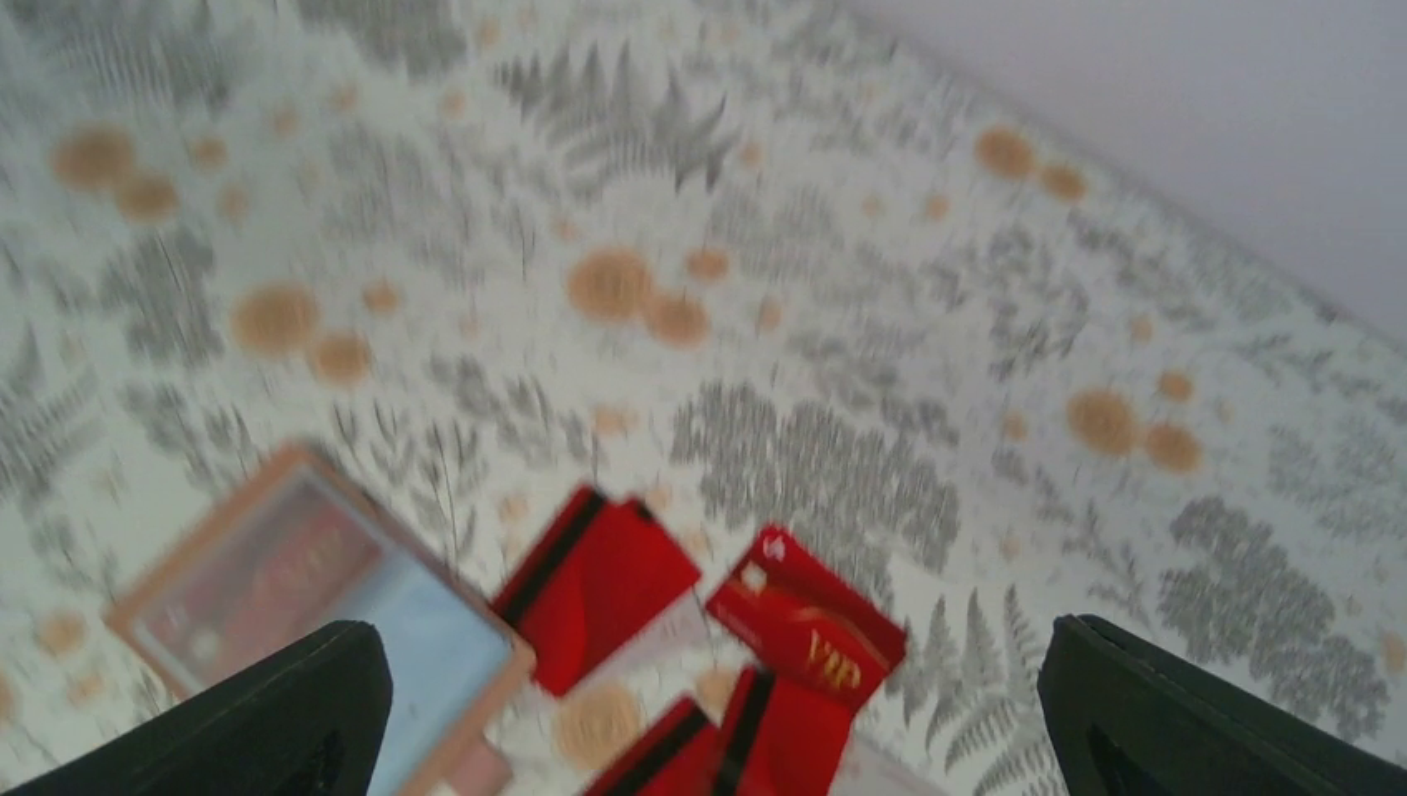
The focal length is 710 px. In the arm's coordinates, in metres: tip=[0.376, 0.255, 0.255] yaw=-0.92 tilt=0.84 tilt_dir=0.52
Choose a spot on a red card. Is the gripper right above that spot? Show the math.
Red card: pixel (603, 572)
Where the gripper would land: (657, 683)
Offset right in the picture: about -0.026 m
Offset up in the picture: about 0.048 m
Picture right, in the arm's axes = (cos(yaw), sin(yaw)) = (cos(-0.92), sin(-0.92)) = (0.606, -0.796)
Picture up, in the arm's axes = (-sin(yaw), cos(yaw)) = (0.796, 0.606)
Move = offset right * picture right + offset up * picture up = -0.026 * (0.606, -0.796) + 0.048 * (0.796, 0.606) = (0.022, 0.050) m
Target = tip + move = (0.376, 0.255) + (0.022, 0.050) = (0.398, 0.305) m
Distance to move = sqrt(0.022^2 + 0.050^2) = 0.055 m
Lined up (within 0.02 m)? 0.055 >= 0.02, so no
